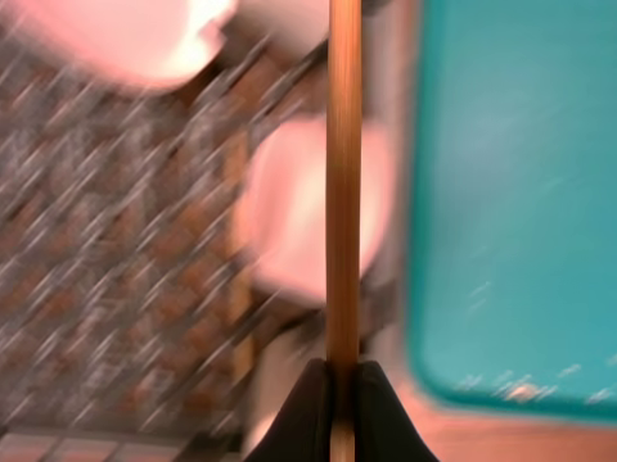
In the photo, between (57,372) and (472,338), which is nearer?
(472,338)

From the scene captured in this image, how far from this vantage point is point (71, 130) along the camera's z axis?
14.05 inches

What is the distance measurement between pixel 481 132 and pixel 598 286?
0.511 ft

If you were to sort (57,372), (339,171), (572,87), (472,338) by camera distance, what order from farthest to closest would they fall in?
(57,372)
(472,338)
(572,87)
(339,171)

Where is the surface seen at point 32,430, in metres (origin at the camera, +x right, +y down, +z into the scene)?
(-0.244, 0.178, 0.387)

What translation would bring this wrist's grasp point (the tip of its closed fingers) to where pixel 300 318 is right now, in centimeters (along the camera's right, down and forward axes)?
(-1.3, 3.8, 25.0)

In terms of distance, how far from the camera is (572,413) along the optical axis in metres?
0.323

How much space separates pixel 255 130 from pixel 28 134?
189 mm

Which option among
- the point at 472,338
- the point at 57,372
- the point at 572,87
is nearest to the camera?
the point at 572,87

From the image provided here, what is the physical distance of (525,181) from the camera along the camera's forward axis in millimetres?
315

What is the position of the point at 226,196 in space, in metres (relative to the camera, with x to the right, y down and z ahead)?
(-0.065, -0.028, 0.345)

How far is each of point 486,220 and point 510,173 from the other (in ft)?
0.134

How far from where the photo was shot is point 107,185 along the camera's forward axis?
0.357 meters

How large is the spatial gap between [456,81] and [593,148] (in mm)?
117

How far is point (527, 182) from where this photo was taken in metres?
0.315

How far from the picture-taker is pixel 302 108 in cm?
33.3

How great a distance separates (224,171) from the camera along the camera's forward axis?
344mm

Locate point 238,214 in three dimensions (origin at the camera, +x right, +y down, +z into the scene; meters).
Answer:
(-0.056, -0.013, 0.344)

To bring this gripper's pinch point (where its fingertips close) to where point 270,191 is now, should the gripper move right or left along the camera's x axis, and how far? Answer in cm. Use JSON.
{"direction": "left", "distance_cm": 2.9}

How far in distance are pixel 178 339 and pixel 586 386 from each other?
1.136 ft

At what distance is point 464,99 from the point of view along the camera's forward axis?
31.7 cm

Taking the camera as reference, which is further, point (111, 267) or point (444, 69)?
point (111, 267)

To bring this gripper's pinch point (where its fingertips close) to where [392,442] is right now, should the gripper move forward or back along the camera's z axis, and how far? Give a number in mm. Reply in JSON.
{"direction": "back", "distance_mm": 36}

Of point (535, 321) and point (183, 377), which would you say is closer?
point (535, 321)

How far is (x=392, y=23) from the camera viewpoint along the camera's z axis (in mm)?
282

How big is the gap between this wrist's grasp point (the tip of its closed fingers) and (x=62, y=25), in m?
0.231

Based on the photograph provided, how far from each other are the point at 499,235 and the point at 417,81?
0.139 metres
